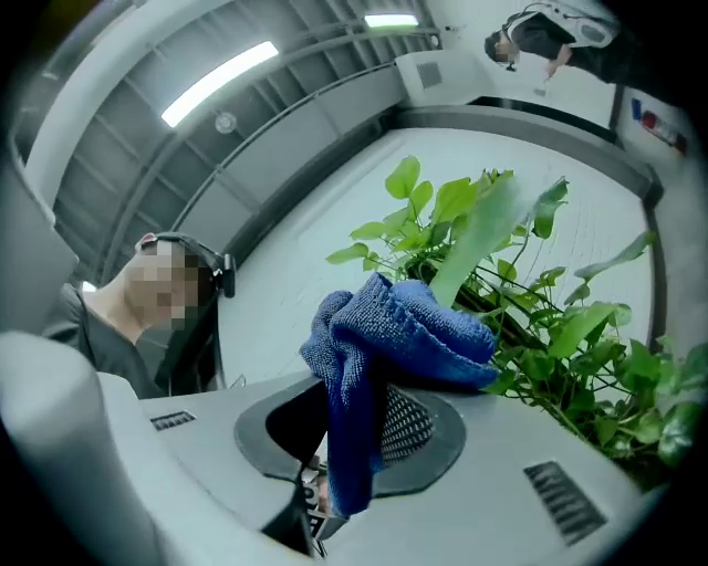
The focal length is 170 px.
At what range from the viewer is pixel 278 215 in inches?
80.01

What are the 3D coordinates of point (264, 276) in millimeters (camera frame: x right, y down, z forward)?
(-930, -77, 1614)

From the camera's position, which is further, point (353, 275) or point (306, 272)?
point (306, 272)

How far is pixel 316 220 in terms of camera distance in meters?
1.619

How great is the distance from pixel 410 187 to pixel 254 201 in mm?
1747

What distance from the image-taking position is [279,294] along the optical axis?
136.7 centimetres

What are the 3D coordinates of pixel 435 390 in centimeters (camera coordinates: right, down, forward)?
(4.0, 5.3, 7.0)

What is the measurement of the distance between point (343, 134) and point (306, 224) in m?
1.231

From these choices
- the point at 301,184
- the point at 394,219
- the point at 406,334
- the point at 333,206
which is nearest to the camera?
the point at 406,334

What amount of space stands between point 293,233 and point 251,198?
60.1cm

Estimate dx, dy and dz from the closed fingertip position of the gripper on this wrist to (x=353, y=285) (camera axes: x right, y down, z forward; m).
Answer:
(0.001, -0.044, 0.943)

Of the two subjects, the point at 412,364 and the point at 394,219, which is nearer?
the point at 412,364

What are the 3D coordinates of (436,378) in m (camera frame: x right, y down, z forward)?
(0.043, 0.049, 0.075)

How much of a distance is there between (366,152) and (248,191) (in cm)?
153.6

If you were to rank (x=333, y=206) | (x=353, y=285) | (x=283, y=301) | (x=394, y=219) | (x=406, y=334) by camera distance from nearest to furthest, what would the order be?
(x=406, y=334) → (x=394, y=219) → (x=353, y=285) → (x=283, y=301) → (x=333, y=206)

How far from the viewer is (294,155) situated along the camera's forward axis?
1.477 metres

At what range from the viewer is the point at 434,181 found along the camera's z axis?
1.140m

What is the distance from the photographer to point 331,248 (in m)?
1.314

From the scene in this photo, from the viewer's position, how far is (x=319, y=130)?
1433 mm

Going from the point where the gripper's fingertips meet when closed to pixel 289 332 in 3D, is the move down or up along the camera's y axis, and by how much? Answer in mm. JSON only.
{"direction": "down", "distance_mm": 291}

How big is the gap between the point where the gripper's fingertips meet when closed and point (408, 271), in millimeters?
478

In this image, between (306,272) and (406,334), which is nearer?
(406,334)

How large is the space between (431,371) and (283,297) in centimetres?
139.4

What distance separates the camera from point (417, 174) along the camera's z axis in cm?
42.3

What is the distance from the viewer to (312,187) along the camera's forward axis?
2038 mm

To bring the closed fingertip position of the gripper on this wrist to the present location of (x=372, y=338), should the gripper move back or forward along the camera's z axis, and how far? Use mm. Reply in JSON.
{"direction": "back", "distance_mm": 26}

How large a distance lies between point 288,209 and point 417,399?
96.30 inches
